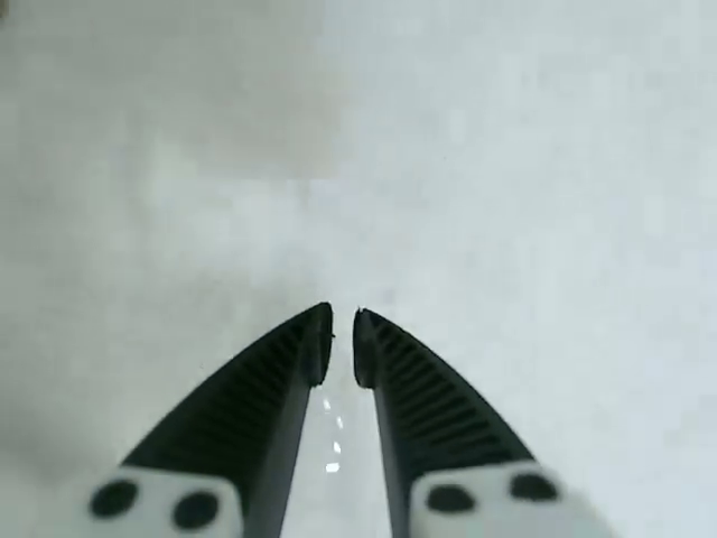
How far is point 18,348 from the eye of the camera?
0.190 metres

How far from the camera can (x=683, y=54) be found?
0.459 ft

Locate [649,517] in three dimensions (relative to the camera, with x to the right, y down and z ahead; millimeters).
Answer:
(124, 110, 224)

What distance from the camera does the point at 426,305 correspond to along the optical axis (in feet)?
0.575

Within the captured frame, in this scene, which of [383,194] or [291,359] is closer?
[291,359]

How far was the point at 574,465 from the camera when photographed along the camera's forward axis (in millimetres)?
209

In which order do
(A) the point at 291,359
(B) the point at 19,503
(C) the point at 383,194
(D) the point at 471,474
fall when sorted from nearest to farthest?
1. (D) the point at 471,474
2. (A) the point at 291,359
3. (C) the point at 383,194
4. (B) the point at 19,503

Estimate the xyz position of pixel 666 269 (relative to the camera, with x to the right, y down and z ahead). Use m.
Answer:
(0.099, 0.000, 0.169)

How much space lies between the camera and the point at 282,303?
177mm

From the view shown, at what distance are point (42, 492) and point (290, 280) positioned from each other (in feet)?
0.528

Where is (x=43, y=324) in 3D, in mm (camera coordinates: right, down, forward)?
(-119, 20, 184)

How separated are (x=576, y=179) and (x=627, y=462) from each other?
0.417 ft

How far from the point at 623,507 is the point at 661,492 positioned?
0.017m

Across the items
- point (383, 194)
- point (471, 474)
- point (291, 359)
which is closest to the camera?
point (471, 474)

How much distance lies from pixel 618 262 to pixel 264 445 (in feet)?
0.435

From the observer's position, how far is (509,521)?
7.1 centimetres

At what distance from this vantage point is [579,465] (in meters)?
0.209

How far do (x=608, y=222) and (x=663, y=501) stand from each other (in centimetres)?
14.0

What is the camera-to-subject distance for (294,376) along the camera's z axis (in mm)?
109

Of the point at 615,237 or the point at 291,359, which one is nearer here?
the point at 291,359

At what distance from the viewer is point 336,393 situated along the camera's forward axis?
19.4 centimetres
